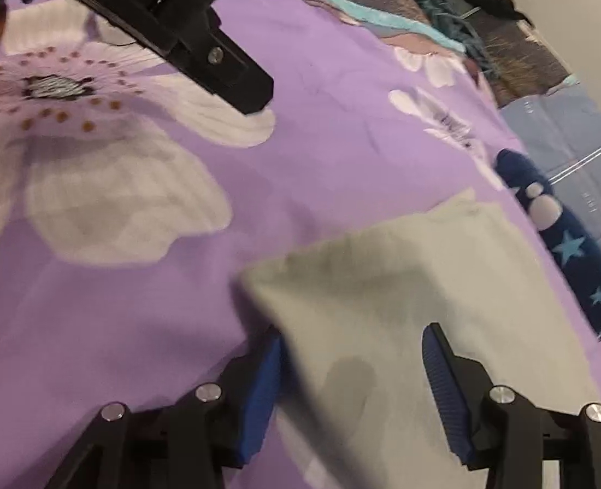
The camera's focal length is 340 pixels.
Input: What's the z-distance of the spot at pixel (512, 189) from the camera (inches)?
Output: 19.9 inches.
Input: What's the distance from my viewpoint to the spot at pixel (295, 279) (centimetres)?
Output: 13.1 centimetres.
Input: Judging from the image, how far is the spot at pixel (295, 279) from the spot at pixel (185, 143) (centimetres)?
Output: 8.6 centimetres.
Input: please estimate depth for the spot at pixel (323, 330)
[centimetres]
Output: 12.2 centimetres.
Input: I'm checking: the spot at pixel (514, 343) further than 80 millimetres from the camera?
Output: Yes.
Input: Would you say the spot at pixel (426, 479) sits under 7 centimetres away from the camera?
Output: No.
